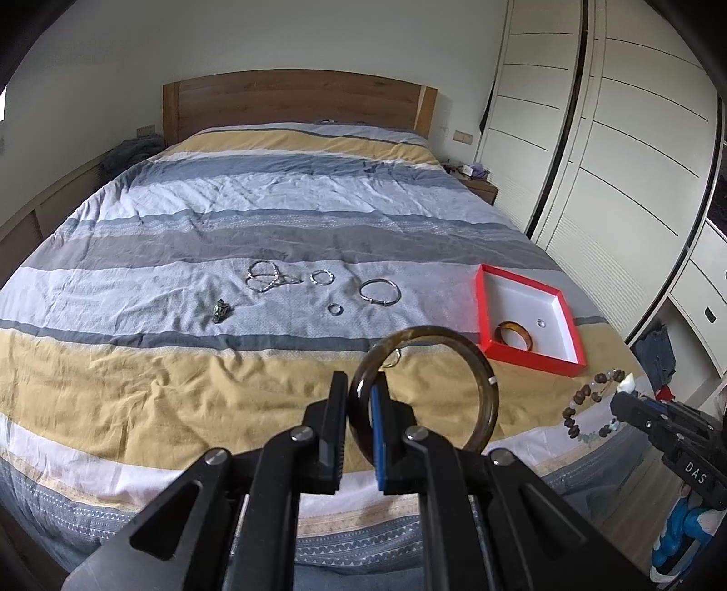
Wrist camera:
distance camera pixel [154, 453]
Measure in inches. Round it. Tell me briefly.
It's roughly 8 in from the lens.
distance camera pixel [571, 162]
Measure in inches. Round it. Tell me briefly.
It's roughly 42 in from the lens.
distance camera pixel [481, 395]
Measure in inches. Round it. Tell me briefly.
It's roughly 5 in from the lens.
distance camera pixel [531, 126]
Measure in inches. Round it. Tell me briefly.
It's roughly 50 in from the lens.
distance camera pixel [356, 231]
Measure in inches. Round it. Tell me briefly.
It's roughly 25 in from the lens.
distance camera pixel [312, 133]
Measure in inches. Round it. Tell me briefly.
It's roughly 51 in from the lens.
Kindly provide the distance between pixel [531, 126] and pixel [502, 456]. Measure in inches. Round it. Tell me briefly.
79 in or so.
